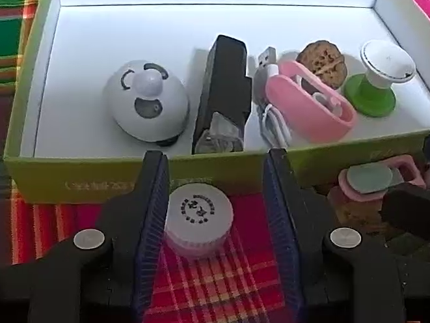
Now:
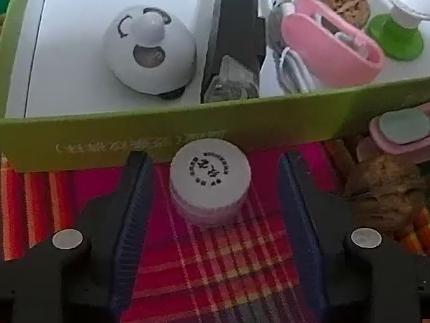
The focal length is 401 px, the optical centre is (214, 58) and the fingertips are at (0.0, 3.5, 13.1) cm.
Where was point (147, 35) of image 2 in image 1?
[147, 89]
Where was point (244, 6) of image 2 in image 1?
[234, 66]
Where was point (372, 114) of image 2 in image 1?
[341, 167]
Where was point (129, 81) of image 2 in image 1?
[130, 129]
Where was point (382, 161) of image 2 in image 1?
[346, 208]
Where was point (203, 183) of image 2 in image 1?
[192, 221]
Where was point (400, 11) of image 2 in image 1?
[373, 73]
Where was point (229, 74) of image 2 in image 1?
[218, 128]
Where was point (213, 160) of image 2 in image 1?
[201, 202]
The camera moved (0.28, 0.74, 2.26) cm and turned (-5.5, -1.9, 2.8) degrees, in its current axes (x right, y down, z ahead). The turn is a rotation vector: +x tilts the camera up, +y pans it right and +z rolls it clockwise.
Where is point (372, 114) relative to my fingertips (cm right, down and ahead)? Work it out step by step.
In image 1: (341, 167)
Lens distortion: large, but it mostly cancels out here
With the camera's turn undone = (341, 167) rotated by (5.5, 1.9, -2.8) degrees = (357, 121)
Shift in x = 357 - 372 = -15 px
Pixels from centre = 357 - 214 = 143 px
Depth = (focal length × move right - pixels from centre × move ahead) / shift = (401 × 0.28 - 143 × 2.26) / (-15) = (112.28 - 323.18) / (-15) = -210.9 / (-15) = 14.1 cm
Right of the camera ≈ 5.9 cm
Down from the camera ≈ 2.1 cm
Offset = (right, down, depth) - fingertips = (5.9, 2.1, 14.1) - (0.0, 3.5, 13.1) = (5.9, -1.4, 1.0) cm
Is that point where the fingertips would close? no
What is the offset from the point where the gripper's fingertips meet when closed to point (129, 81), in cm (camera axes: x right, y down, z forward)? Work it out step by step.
In image 1: (130, 129)
Lens distortion: small
With the camera's turn undone = (130, 129) rotated by (5.5, 1.9, -2.8) degrees = (147, 93)
Shift in x = 147 - 129 = 18 px
Pixels from centre = 147 - 214 = -67 px
Depth = (focal length × move right - pixels from centre × move ahead) / shift = (401 × 0.28 - (-67) × 2.26) / 18 = (112.28 - (-151.42)) / 18 = 263.7 / 18 = 14.6 cm
Right of the camera = (x - centre x) × depth / focal length = (129 - 214) × 14.6 / 401 = -3.1 cm
Down from the camera = (y - centre y) × depth / focal length = (81 - 58) × 14.6 / 401 = 0.8 cm
Offset = (right, down, depth) - fingertips = (-3.1, 0.8, 14.6) - (0.0, 3.5, 13.1) = (-3.1, -2.7, 1.5) cm
Is that point where the fingertips would close? no
